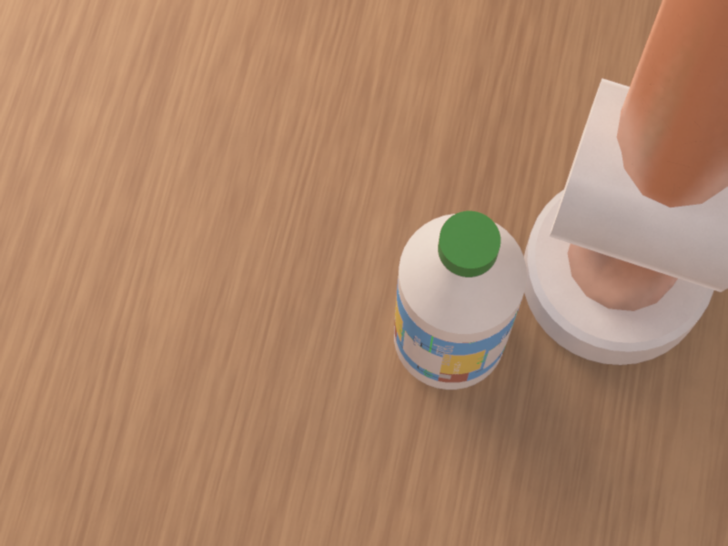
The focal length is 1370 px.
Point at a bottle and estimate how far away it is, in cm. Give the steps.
Pixel: (457, 298)
Edge pixels: (398, 280), (514, 319)
Apparent size = √((514 - 398)² + (319 - 280)²) = 122 px
Real size ≈ 6.3 cm
Distance = focal length · real size / apparent size = 1370 · 6.3 / 122 = 70.7 cm
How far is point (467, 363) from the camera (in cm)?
74.8
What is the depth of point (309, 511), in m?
0.774
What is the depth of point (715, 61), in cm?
56.3
